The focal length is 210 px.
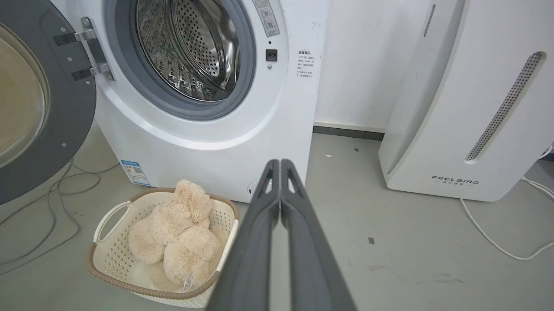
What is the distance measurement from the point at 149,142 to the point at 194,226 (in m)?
0.28

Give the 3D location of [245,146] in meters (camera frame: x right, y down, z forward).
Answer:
(-0.077, -0.016, 0.539)

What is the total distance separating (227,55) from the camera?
793mm

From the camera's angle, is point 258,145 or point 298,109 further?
point 258,145

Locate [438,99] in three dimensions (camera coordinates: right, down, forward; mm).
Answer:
(409, -133, 523)

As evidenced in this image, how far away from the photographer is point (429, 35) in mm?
547

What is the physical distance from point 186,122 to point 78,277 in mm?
498

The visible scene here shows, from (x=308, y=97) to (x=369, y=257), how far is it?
471 millimetres

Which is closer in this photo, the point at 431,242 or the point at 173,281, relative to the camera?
the point at 173,281

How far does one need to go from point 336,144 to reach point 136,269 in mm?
863

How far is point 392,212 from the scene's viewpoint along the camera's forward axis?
0.69 m

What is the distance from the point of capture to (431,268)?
54.8 centimetres

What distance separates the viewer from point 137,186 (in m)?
0.78

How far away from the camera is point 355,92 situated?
901 mm

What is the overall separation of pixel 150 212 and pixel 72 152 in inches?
9.20

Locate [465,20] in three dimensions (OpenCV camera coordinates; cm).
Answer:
(39.2, -27.4, 41.7)

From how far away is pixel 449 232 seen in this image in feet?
2.07

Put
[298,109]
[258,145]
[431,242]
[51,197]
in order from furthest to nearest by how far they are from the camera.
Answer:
1. [51,197]
2. [431,242]
3. [258,145]
4. [298,109]

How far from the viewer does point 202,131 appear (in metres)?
0.56

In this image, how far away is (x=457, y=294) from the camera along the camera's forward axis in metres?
0.49

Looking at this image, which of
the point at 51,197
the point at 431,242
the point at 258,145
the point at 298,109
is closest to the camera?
the point at 298,109

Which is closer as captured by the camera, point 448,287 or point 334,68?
point 448,287

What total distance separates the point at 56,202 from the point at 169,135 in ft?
1.83
